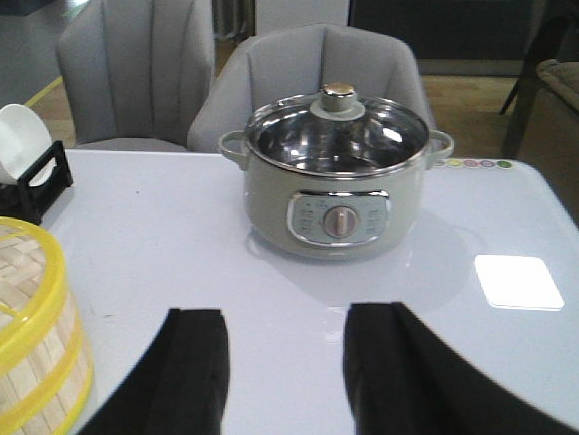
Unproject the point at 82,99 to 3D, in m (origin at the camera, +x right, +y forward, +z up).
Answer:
(-0.614, 1.449, 0.350)

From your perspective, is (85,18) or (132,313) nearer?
(132,313)

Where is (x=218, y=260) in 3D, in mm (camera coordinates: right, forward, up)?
(-94, 651, -56)

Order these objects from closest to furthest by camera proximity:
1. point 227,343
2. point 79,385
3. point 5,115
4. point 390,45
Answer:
point 227,343
point 79,385
point 5,115
point 390,45

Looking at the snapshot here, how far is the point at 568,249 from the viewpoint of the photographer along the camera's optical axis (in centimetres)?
67.9

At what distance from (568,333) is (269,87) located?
0.667 meters

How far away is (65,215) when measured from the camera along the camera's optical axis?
0.727m

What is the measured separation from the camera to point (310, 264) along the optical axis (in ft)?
2.127

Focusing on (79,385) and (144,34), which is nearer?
(79,385)

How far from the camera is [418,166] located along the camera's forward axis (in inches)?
23.57

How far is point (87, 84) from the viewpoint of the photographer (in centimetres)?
143.5

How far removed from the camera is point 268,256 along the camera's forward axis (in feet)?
2.166

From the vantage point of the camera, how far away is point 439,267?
0.646 m

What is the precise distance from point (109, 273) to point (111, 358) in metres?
0.140

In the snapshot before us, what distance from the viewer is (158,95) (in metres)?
1.472

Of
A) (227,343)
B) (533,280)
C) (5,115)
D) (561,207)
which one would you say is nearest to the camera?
(227,343)

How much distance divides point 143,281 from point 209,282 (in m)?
0.083

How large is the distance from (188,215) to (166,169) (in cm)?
14.5

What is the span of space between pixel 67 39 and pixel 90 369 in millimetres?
1172

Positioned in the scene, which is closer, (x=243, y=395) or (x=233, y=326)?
(x=243, y=395)

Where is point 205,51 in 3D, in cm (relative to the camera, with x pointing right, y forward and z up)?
(-22.1, 129.1, 43.7)

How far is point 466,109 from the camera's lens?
3018 mm

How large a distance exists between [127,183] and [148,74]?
0.780 meters
